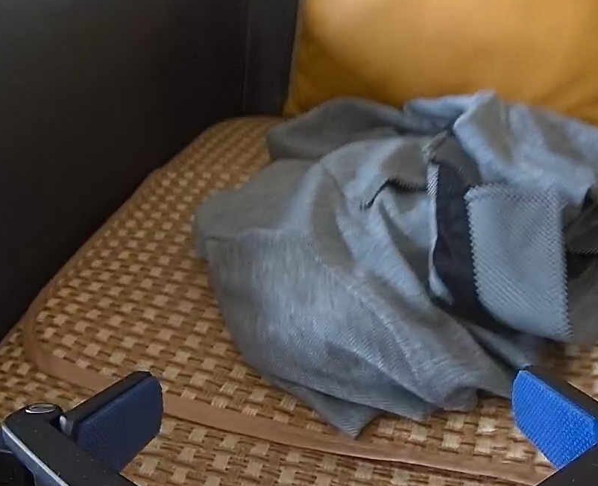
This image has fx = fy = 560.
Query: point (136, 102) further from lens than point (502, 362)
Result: Yes.
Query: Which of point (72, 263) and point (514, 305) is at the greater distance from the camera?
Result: Point (72, 263).
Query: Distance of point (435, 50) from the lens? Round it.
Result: Approx. 50 cm.
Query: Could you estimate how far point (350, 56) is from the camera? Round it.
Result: Approx. 55 cm.
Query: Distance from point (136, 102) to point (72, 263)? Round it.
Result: Approx. 17 cm.
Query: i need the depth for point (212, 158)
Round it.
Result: Approx. 54 cm.
